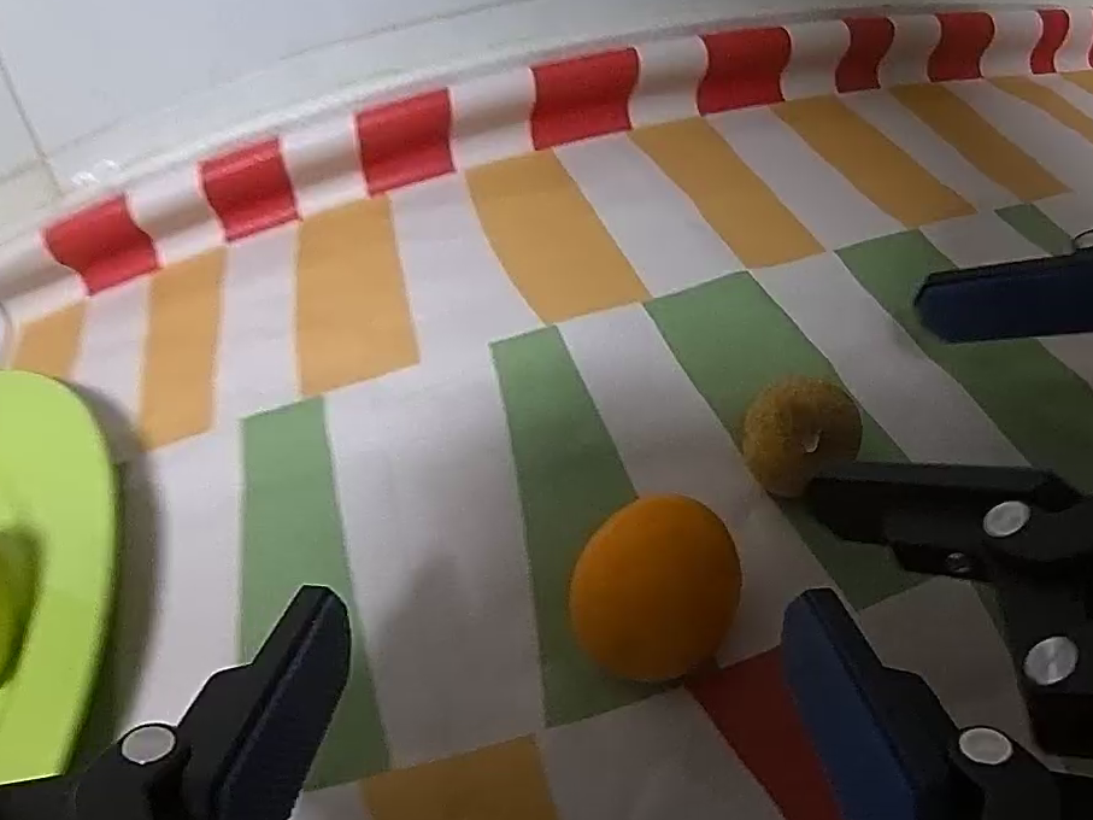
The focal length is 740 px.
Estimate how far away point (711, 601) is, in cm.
13.2
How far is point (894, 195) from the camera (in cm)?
25.3
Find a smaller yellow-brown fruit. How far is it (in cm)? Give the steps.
Position in the image: (800, 434)
Edge pixels: (748, 468), (849, 393)
Size in pixels = sqrt((849 - 748)^2 + (468 - 393)^2) = 126 px
Physical size: about 2.9 cm
Depth = focal length * physical size / size in pixels = 740 * 2.9 / 126 = 17.0 cm
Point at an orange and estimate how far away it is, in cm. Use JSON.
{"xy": [656, 589], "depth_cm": 13.1}
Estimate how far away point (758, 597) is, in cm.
15.2
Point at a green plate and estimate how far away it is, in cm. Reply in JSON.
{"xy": [63, 456], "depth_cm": 18.1}
